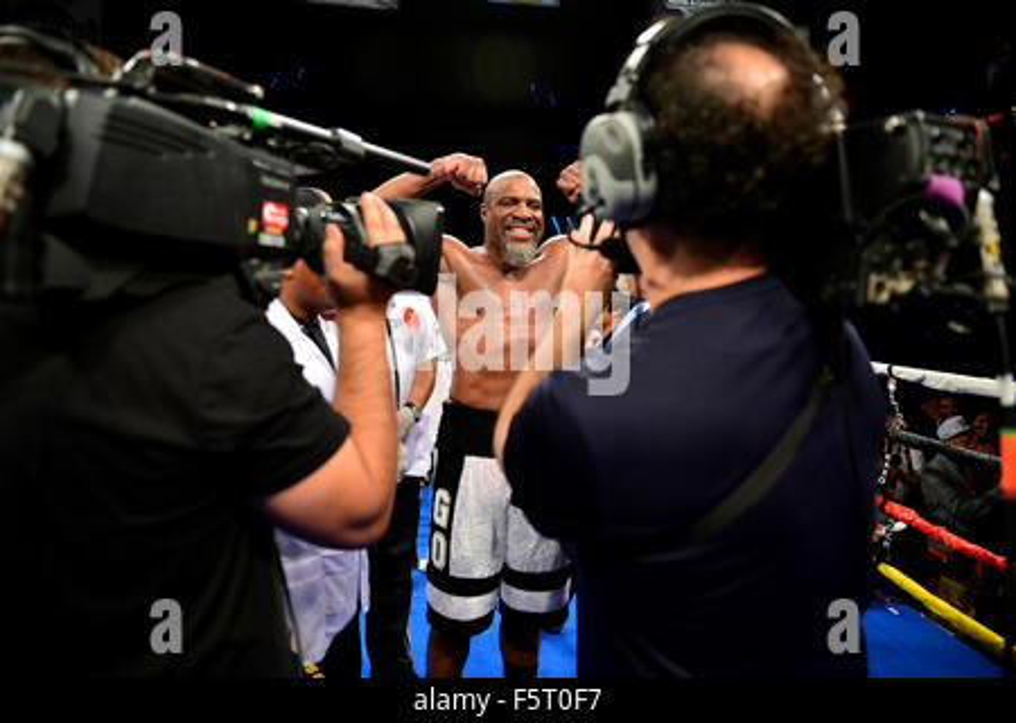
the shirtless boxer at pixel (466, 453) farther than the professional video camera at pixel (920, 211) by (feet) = 4.0
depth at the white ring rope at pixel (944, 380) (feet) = 7.2
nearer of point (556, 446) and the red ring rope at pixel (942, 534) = point (556, 446)
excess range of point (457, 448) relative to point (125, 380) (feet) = 4.2
